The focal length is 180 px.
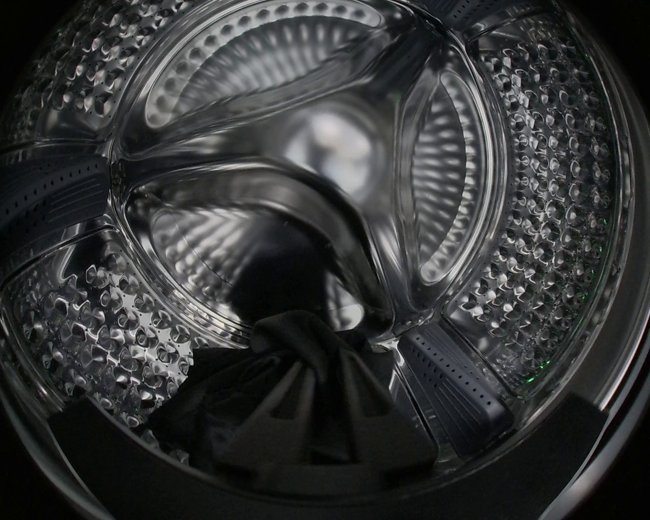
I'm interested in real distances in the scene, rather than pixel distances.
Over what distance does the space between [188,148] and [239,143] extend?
0.053 metres

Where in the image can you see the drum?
(542,169)

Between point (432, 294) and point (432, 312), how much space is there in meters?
0.028

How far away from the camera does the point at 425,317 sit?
8.87 inches

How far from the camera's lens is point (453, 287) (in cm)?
21.7

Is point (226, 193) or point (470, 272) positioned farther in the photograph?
point (470, 272)

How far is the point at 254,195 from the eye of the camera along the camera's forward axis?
0.479 feet

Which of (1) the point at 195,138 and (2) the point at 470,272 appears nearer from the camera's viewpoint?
(1) the point at 195,138

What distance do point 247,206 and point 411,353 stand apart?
25.0cm

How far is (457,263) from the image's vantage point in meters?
0.213

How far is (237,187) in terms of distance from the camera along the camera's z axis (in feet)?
0.458

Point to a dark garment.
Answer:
(288, 334)

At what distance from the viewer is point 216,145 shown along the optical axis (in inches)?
4.67

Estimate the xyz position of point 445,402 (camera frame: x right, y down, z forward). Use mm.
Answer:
(120, 142, 121)

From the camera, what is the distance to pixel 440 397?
0.424 feet

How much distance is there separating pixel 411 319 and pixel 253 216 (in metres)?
0.240

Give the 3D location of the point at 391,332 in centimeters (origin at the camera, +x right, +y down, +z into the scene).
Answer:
(9.5, 10.4, 22.9)

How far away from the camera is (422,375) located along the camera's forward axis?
0.533ft
